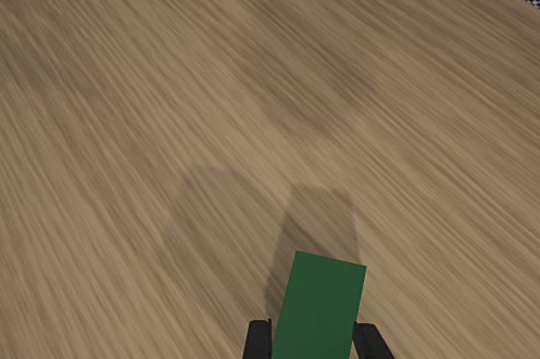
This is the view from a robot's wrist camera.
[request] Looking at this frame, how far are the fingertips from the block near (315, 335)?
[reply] 8.0 cm
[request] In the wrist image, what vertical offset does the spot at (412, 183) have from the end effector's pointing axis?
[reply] 1.2 cm up
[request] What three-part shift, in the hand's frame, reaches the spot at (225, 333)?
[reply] 4.7 cm to the left, 9.0 cm down, 12.2 cm forward
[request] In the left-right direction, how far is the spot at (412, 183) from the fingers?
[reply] 9.4 cm to the right
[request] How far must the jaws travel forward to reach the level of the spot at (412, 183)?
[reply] 16.4 cm
